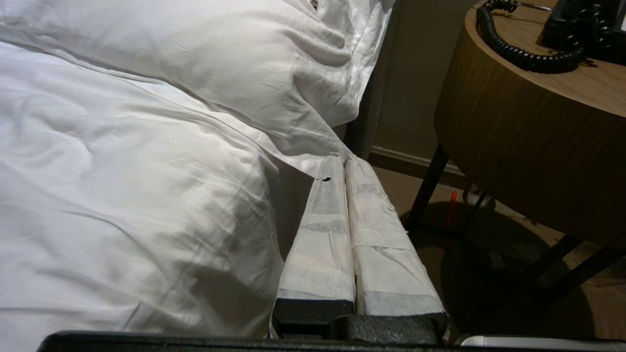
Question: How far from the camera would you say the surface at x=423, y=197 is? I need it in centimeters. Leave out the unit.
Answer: 76.7

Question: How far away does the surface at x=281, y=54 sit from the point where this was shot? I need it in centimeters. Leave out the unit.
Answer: 30.4

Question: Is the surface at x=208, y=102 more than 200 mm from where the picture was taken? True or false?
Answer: true

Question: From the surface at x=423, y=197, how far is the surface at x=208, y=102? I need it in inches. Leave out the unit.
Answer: 23.5

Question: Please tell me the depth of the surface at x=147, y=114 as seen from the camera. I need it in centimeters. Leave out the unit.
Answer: 29.5

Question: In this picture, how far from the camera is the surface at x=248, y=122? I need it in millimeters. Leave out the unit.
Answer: 313

